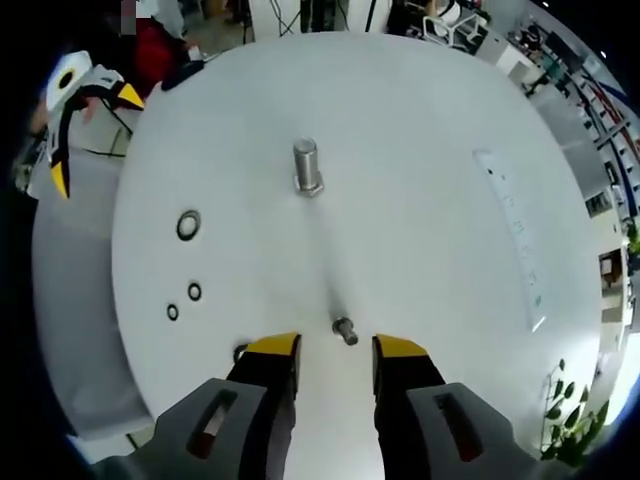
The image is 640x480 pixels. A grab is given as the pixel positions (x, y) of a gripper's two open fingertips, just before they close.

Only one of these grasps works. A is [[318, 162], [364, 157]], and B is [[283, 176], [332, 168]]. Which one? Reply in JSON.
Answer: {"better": "B", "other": "finger_hits_object"}

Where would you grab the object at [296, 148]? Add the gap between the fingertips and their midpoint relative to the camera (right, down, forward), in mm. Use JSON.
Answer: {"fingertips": [[284, 171], [329, 168]], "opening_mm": 41, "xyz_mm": [-19, -67, 182]}

